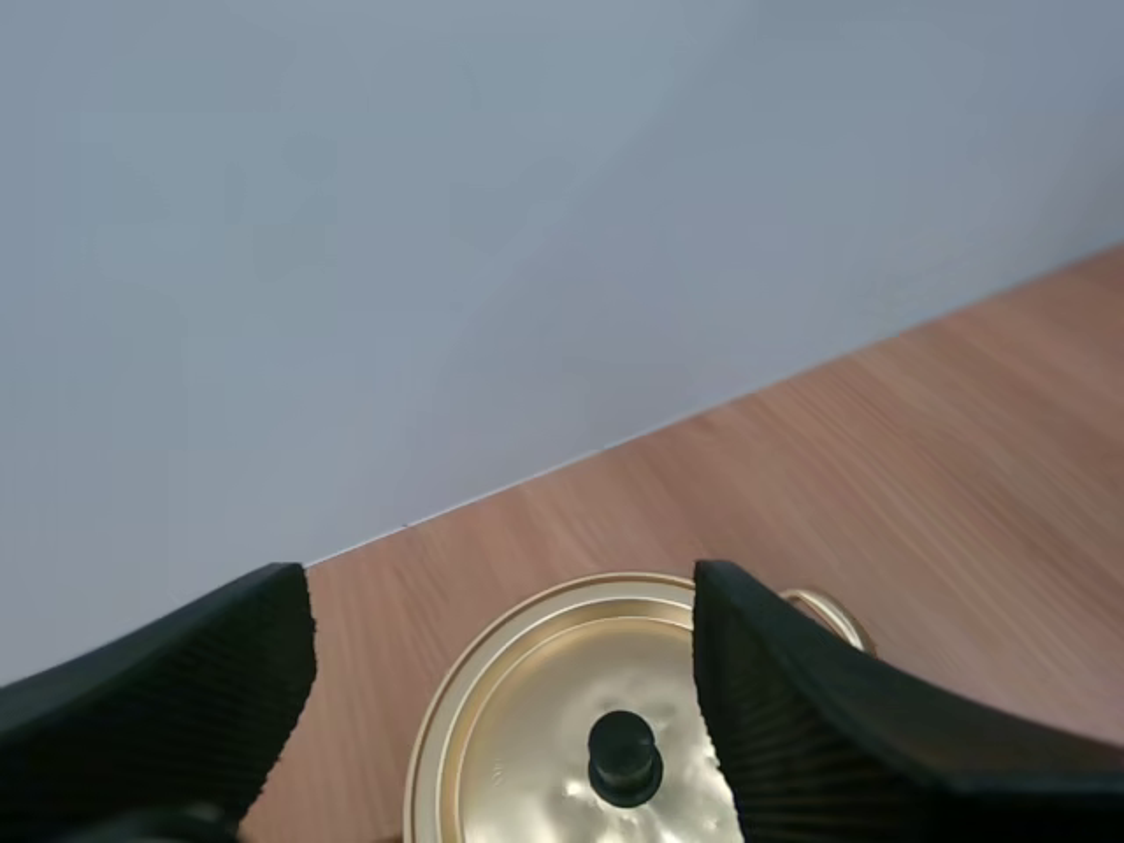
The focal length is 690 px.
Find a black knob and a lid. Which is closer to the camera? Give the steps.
Black knob: at (626, 764), depth: about 24.2 cm
Lid: at (564, 733), depth: about 27.9 cm
Compare the depths: 24.2 < 27.9
Closer: black knob
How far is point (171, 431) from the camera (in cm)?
33.4
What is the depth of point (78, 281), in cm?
27.8
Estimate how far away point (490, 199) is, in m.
0.324
